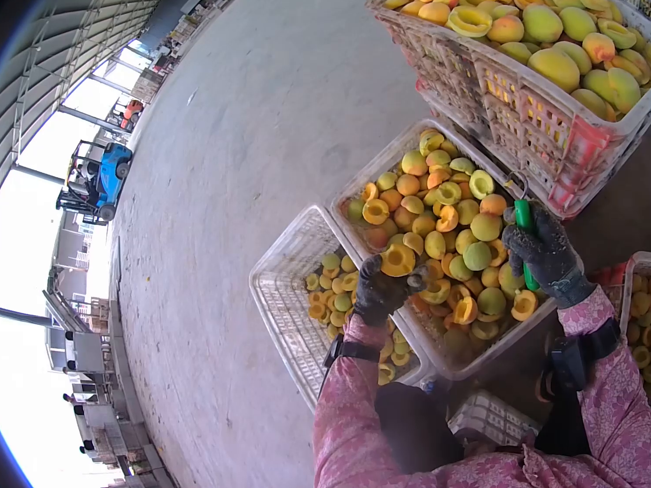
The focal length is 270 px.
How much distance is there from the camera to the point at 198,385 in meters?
1.56

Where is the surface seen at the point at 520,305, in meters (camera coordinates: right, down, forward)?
(0.399, 0.129, 0.439)

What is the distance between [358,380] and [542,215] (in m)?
0.34

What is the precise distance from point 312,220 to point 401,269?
1.388ft

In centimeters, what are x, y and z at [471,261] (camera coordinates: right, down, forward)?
(30.0, 3.6, 49.6)

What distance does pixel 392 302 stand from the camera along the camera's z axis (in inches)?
17.95

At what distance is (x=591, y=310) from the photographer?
0.17 meters

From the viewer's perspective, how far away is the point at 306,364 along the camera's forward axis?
0.74 meters

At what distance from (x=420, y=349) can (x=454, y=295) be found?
0.492 ft

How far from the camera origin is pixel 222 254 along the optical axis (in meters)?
1.53

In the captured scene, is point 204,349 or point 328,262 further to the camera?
point 204,349

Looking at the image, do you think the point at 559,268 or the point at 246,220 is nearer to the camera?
the point at 559,268

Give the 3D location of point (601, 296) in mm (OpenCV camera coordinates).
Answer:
(278, 54, 162)

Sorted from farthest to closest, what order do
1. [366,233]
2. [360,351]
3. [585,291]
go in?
1. [366,233]
2. [360,351]
3. [585,291]

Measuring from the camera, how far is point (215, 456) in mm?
1389

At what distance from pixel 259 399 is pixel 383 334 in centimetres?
104.2

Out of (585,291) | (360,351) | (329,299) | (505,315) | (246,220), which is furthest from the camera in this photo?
(246,220)

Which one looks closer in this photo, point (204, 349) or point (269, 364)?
point (269, 364)

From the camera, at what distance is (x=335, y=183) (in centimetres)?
112.0

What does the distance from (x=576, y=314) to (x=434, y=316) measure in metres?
0.40

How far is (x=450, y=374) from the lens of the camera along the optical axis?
453 mm

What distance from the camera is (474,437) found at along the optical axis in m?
0.39

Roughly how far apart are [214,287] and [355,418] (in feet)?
4.53
